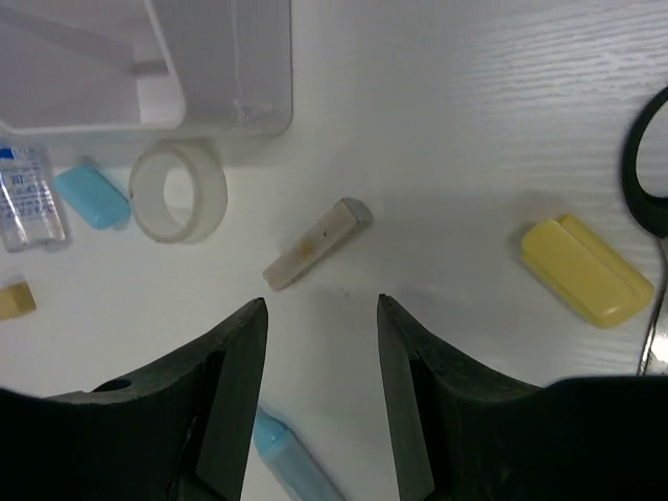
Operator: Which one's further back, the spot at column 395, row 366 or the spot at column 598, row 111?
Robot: The spot at column 598, row 111
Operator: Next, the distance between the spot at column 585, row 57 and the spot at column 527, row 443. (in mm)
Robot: Around 149 mm
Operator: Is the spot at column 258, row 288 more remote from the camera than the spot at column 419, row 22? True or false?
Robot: True
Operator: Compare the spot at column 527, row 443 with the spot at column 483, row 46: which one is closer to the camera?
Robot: The spot at column 527, row 443
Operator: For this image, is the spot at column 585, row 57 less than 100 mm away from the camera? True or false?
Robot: False
